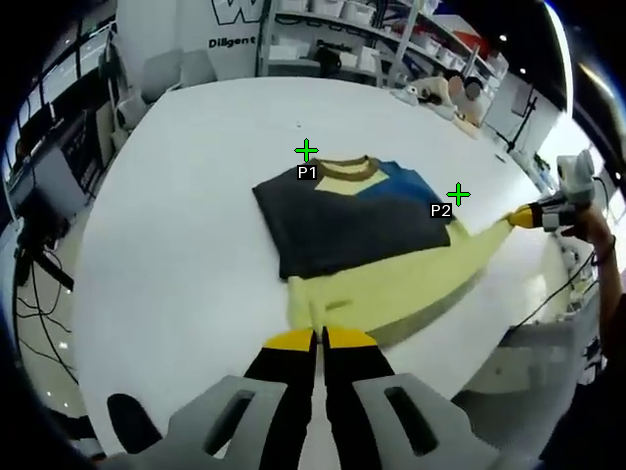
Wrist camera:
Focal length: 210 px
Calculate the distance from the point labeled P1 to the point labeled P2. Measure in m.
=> approx. 0.370 meters
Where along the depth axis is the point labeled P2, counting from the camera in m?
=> approx. 0.413 meters
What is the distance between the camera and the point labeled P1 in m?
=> approx. 0.386 meters
